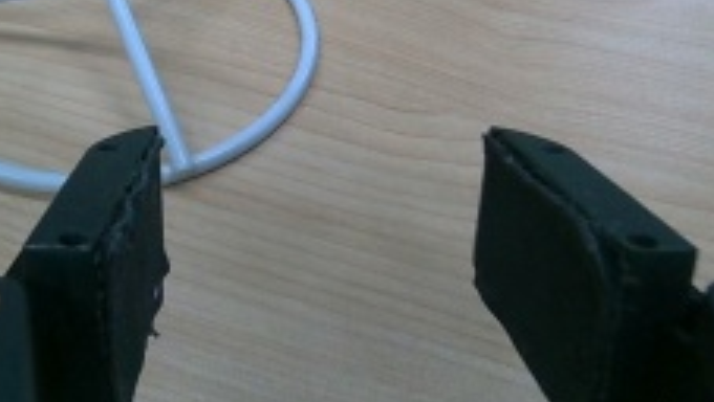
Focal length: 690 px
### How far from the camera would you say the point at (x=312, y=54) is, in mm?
215 millimeters.

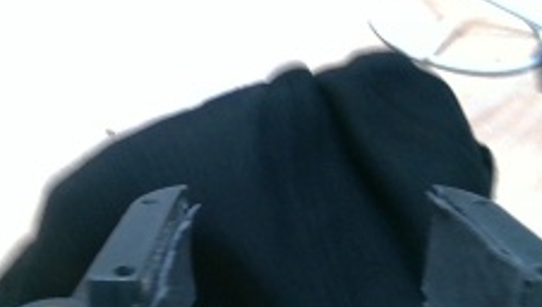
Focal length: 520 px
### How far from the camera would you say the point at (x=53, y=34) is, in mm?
369 millimeters.

